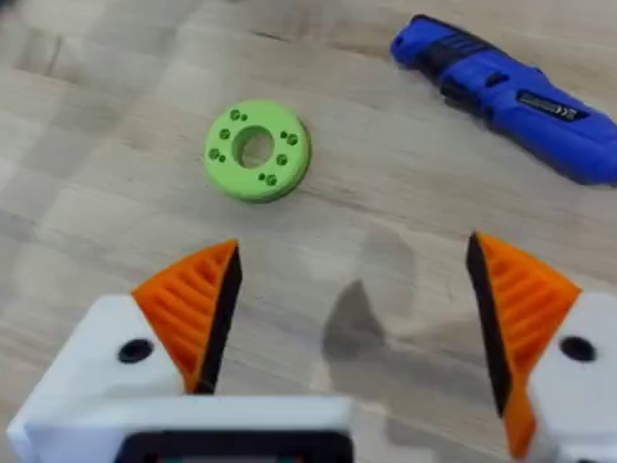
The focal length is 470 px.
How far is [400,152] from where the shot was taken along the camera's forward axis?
39.7cm

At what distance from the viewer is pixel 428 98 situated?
1.315 ft

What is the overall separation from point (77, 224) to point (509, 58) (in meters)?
0.404

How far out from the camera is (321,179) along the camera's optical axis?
1.338ft

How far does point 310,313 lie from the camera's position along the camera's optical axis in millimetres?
389

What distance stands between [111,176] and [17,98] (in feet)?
0.470

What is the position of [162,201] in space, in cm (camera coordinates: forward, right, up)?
(43.8, -13.2, 2.8)

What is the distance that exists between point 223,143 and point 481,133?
22.1 centimetres

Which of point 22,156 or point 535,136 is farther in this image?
point 22,156

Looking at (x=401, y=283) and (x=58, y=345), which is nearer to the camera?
(x=401, y=283)

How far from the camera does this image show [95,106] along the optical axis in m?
0.473

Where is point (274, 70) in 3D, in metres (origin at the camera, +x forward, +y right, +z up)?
(0.438, -0.031, 0.150)

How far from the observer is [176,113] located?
451 millimetres

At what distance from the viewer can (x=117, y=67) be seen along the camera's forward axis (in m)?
0.476

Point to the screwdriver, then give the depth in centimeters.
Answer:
(517,99), 34.2 centimeters

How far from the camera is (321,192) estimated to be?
0.406m

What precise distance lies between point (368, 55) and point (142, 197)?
0.243 m

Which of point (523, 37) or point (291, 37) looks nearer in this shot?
point (523, 37)
